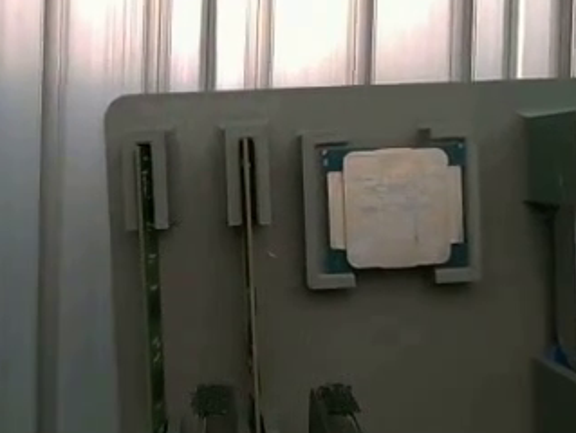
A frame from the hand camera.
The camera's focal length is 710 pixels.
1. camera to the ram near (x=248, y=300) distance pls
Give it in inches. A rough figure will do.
11 in
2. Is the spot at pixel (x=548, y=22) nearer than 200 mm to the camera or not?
No
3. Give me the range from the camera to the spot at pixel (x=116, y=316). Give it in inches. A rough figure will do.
11 in
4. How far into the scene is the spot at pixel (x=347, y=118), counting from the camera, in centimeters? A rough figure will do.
27 cm
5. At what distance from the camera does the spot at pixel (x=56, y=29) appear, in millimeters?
271 mm
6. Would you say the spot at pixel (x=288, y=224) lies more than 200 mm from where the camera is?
Yes
